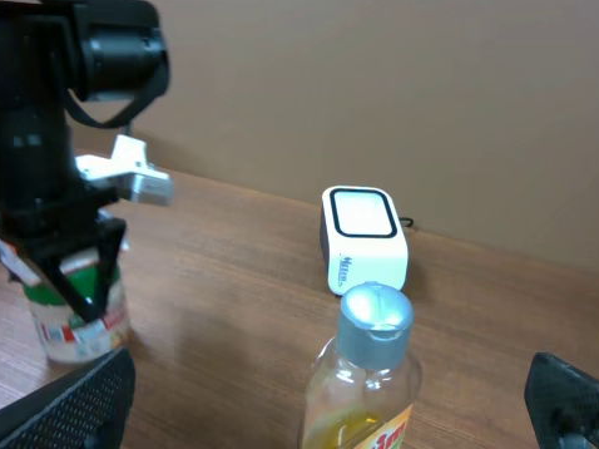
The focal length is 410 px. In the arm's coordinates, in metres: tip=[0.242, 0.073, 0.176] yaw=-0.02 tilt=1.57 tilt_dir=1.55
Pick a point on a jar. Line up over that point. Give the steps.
Jar: pixel (87, 329)
Spot straight below the gripper: below the picture
Error right in the picture ≈ -0.175 m
Error up in the picture ≈ 0.180 m
Picture right, in the arm's axes = (cos(yaw), sin(yaw)) = (cos(-0.02), sin(-0.02)) = (1.000, -0.020)
Picture up, in the arm's axes = (-sin(yaw), cos(yaw)) = (0.020, 1.000)
Move = error right × picture right + error up × picture up = -0.175 × (1.000, -0.020) + 0.180 × (0.020, 1.000) = (-0.171, 0.183) m
New position = tip + move = (0.242, 0.073) + (-0.171, 0.183) = (0.071, 0.256) m
Distance to move = √((-0.171)² + 0.183²) = 0.250 m
Lined up before the move (within 0.02 m)? 0.250 ≥ 0.02, so no
